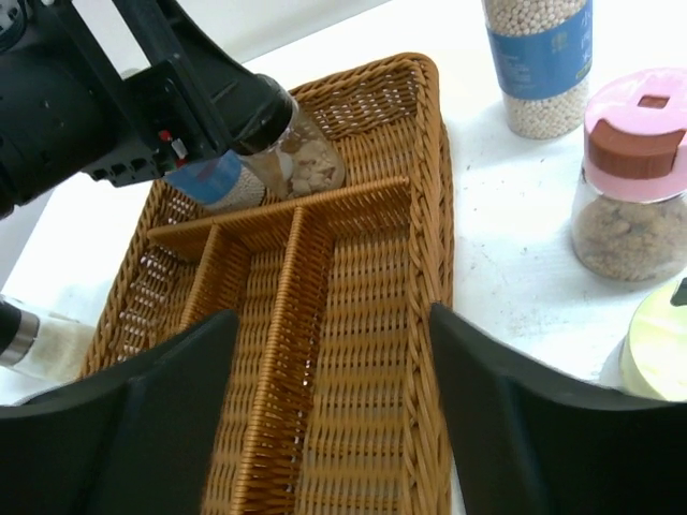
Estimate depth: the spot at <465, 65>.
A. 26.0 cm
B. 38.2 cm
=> B. 38.2 cm
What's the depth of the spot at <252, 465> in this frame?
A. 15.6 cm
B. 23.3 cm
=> B. 23.3 cm
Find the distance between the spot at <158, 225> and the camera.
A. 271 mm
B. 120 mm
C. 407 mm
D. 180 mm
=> C. 407 mm
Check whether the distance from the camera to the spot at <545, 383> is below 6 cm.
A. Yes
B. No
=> B. No
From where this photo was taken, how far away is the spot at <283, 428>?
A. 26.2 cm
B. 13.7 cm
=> A. 26.2 cm
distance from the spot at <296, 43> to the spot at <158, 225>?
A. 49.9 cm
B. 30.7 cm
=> B. 30.7 cm
